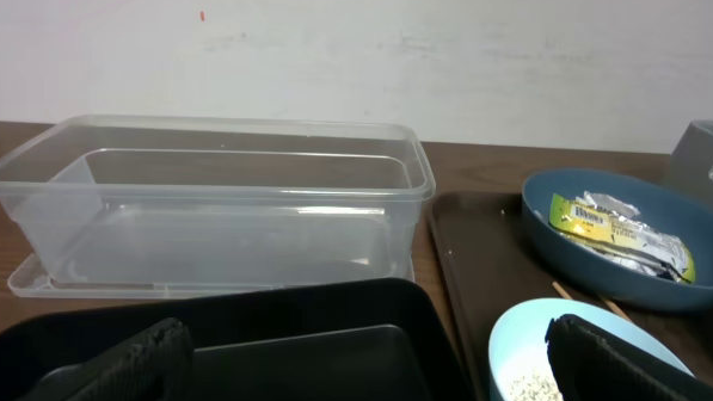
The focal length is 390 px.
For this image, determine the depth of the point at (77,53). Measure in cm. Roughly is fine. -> Roughly 54 cm from the viewpoint.
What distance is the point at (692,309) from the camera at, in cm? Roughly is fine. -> Its depth is about 30 cm.
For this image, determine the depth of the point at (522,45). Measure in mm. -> Somewhere near 533 mm.
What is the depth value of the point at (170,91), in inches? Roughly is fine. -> Maybe 22 in.
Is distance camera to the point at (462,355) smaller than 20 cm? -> no
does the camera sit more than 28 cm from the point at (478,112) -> yes
